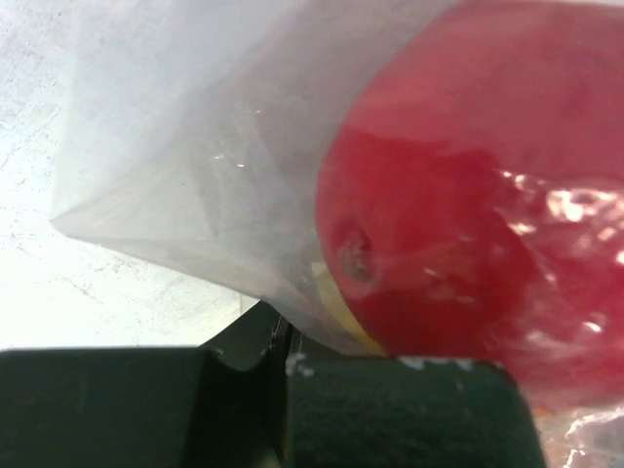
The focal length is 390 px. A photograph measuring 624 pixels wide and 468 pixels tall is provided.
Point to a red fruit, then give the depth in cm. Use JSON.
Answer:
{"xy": [439, 223], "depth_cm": 7.9}

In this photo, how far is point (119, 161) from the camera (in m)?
0.107

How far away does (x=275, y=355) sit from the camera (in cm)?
7.4

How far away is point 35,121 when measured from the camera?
0.097 meters

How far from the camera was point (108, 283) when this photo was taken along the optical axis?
0.483 ft

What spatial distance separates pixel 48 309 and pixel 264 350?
0.129m

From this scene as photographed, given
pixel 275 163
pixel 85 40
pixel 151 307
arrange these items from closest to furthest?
1. pixel 85 40
2. pixel 275 163
3. pixel 151 307

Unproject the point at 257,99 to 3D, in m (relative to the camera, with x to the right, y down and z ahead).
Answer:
(-0.013, -0.035, 0.096)

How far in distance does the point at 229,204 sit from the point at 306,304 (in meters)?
0.040

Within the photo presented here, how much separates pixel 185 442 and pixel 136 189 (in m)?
0.097

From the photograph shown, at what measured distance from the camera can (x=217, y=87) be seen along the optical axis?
0.306ft

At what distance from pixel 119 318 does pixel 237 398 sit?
0.140 metres

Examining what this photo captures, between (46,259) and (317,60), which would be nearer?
(317,60)

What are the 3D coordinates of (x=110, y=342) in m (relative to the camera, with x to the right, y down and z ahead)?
(-0.094, 0.049, 0.180)

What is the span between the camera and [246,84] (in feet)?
0.305

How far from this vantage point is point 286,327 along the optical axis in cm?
9.2

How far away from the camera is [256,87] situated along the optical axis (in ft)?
0.307

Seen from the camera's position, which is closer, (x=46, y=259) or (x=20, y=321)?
(x=46, y=259)
